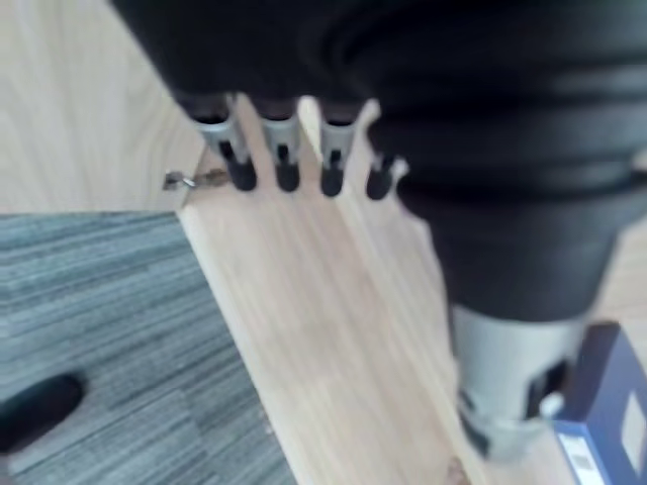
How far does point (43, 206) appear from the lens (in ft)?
1.408

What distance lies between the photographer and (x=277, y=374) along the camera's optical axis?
0.558 metres

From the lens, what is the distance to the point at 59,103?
0.881 ft

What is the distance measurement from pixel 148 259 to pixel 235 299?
175mm

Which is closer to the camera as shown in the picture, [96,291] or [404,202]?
[404,202]

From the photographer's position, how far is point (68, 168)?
0.360 m

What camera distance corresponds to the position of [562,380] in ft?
0.216

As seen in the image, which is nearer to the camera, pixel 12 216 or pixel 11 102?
pixel 11 102

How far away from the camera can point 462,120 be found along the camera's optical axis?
0.155 ft

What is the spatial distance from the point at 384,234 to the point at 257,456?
46.8cm

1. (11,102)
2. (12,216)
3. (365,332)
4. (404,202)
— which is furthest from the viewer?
(365,332)

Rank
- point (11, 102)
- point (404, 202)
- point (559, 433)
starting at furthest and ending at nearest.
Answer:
point (559, 433), point (11, 102), point (404, 202)

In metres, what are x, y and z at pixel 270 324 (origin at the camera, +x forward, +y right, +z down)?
(0.577, -0.117, 0.144)

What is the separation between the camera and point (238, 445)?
0.550 m

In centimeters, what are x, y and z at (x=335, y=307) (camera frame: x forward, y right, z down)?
(66.0, 0.7, 12.7)

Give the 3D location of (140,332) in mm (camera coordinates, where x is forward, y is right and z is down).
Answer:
(519, -326, 143)

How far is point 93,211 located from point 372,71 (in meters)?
0.580

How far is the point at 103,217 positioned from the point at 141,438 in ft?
1.218

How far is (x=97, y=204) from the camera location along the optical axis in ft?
1.534

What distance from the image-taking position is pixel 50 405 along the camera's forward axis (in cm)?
42.5

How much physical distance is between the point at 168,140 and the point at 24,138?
0.420ft

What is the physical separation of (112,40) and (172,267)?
418 millimetres
